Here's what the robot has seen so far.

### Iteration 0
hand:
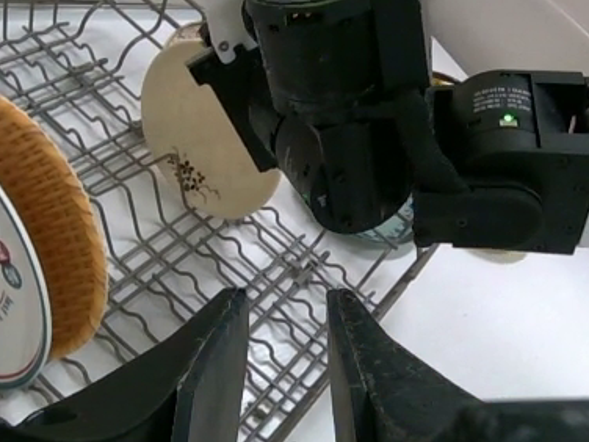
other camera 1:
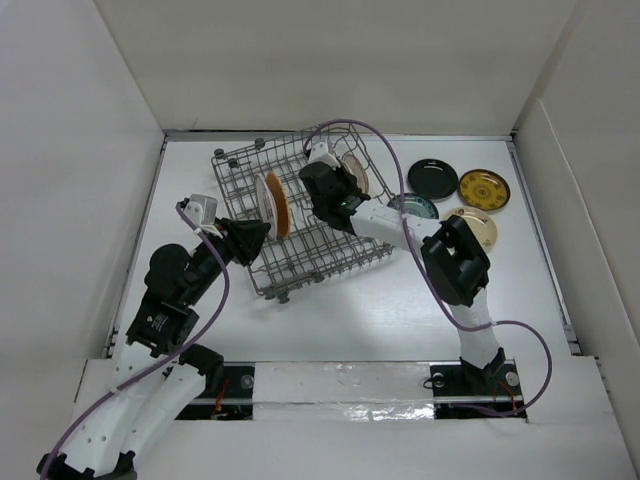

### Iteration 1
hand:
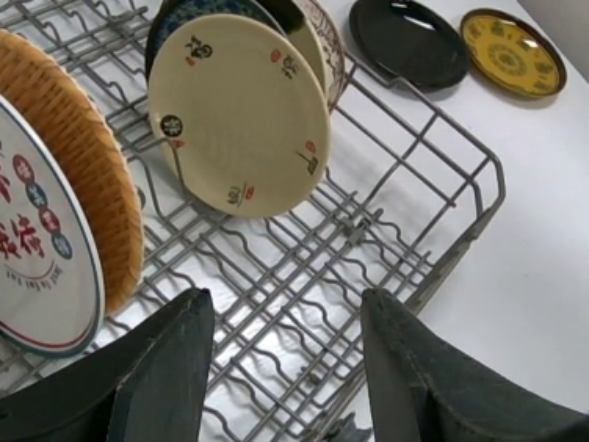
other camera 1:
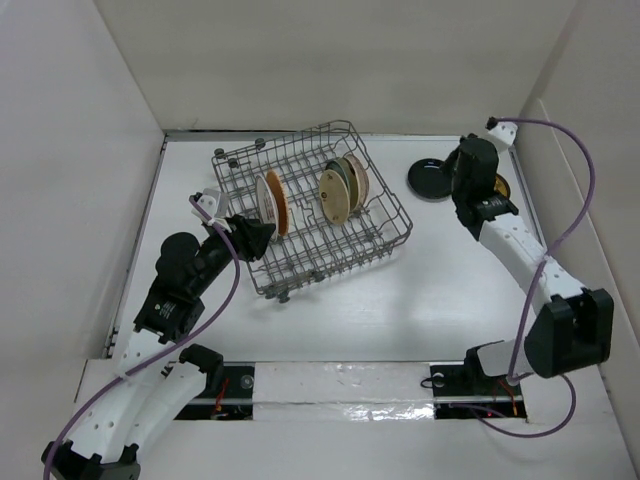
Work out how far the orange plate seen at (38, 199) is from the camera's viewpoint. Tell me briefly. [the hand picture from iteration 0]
32.3 centimetres, roughly.

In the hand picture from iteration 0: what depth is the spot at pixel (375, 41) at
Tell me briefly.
About 23.3 centimetres.

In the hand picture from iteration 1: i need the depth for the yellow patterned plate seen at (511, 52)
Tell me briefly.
Depth: 76.5 centimetres.

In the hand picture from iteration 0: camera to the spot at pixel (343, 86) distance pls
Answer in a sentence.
It's 24.3 centimetres away.

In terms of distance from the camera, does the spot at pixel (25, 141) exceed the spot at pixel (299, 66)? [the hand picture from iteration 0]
Yes.

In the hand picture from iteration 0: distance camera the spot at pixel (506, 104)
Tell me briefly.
Depth: 26.5 centimetres.

